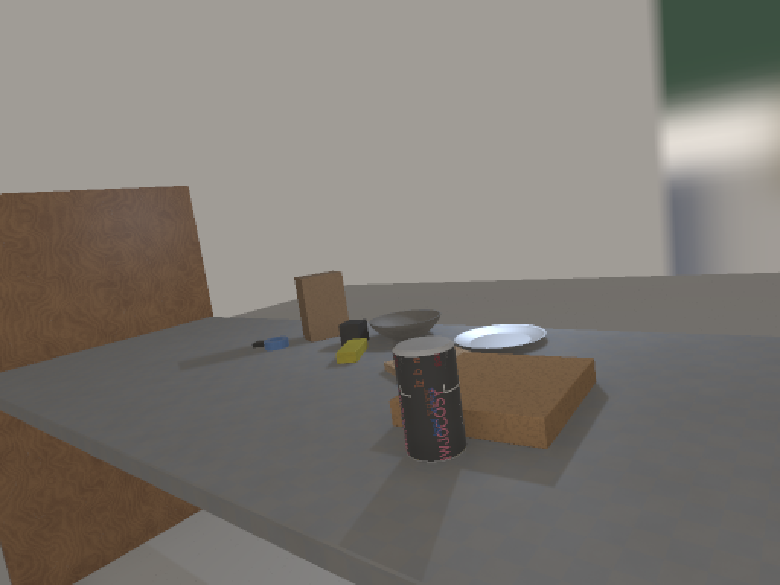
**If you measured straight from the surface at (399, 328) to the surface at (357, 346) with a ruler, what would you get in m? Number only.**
0.10

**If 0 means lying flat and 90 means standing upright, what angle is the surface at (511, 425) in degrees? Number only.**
90

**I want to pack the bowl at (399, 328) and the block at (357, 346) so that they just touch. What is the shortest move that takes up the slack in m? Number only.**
0.03

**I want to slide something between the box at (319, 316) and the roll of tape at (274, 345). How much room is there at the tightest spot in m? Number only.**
0.04

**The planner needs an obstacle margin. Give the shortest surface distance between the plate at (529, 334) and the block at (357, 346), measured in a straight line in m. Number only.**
0.18

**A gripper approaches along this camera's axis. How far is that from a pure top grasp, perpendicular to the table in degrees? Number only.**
82

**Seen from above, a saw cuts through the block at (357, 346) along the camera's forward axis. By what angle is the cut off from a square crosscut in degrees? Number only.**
80

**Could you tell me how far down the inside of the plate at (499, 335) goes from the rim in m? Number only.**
0.01

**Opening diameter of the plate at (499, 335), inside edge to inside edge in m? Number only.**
0.16

